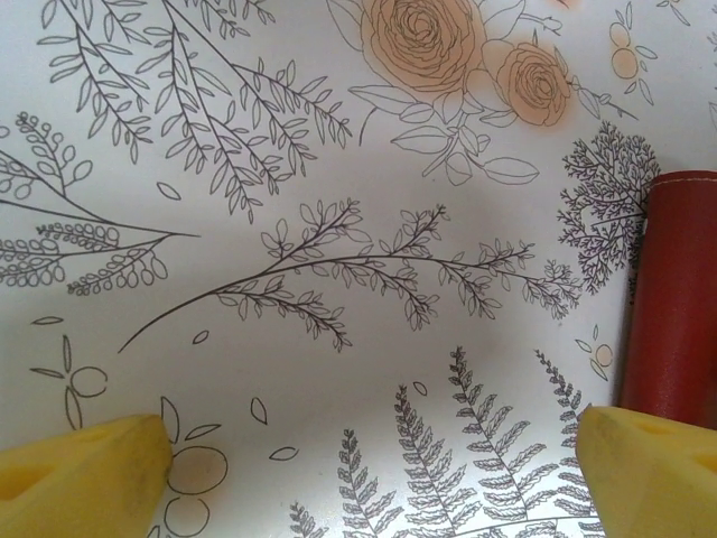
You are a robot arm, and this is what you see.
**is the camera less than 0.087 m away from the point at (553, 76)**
no

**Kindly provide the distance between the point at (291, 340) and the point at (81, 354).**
0.04 m

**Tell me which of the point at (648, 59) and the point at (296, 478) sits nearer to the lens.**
the point at (296, 478)

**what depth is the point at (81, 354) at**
0.09 m

